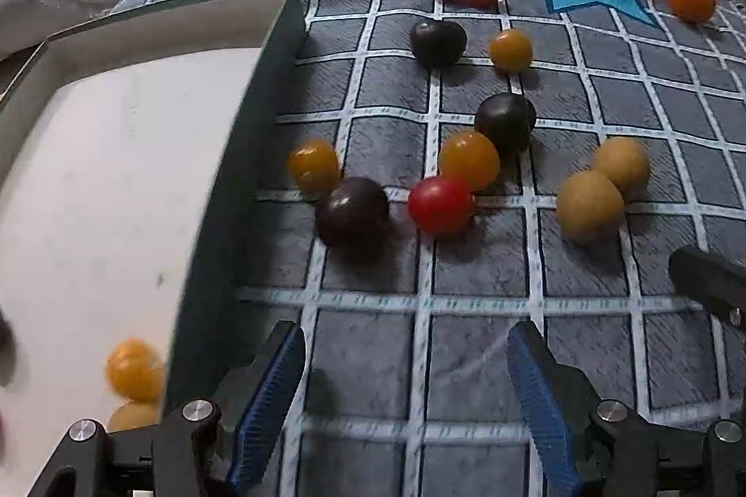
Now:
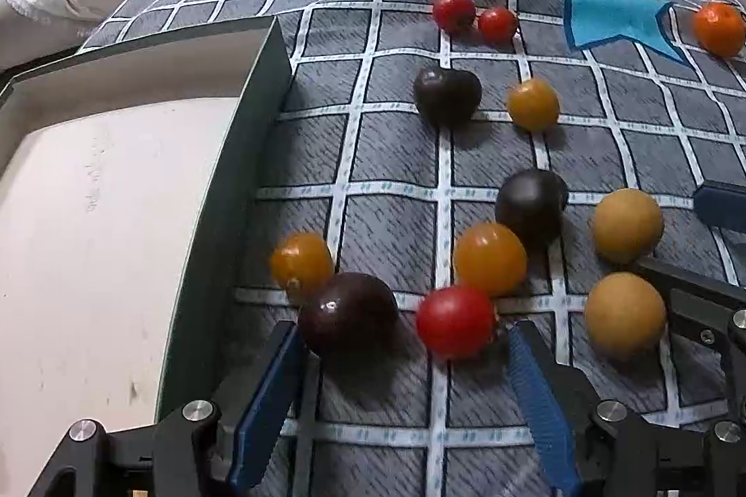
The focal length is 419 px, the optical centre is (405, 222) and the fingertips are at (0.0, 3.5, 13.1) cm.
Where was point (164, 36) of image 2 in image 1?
out of view
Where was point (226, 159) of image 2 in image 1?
[253, 91]
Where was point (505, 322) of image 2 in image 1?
[483, 214]
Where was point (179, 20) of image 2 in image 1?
out of view
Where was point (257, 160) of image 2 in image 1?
[277, 95]
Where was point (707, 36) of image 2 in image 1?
[678, 3]
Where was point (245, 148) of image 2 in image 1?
[267, 84]
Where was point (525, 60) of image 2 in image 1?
[507, 19]
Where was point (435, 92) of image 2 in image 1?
[427, 38]
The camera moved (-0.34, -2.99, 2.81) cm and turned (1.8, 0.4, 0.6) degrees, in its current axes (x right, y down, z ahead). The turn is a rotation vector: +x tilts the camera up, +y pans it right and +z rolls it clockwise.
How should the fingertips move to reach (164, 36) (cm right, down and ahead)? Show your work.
Match in image 1: out of view, so can't triangulate
Depth: about 16.9 cm
Right of the camera: about -12.0 cm
Down from the camera: about -9.3 cm
From the fingertips = (right, down, depth) - fingertips = (-12.0, -9.3, 16.9) - (0.0, 3.5, 13.1) = (-12.0, -12.8, 3.8) cm
Would closing now pinch that exact spot? no
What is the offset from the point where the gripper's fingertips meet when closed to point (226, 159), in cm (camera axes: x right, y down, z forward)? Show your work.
Match in image 1: (253, 91)
Lens distortion: too large to triangulate
Depth: about 12.6 cm
Right of the camera: about -5.8 cm
Down from the camera: about -2.0 cm
From the fingertips = (right, down, depth) - fingertips = (-5.8, -2.0, 12.6) - (0.0, 3.5, 13.1) = (-5.8, -5.5, -0.5) cm
Would closing now pinch that exact spot? no
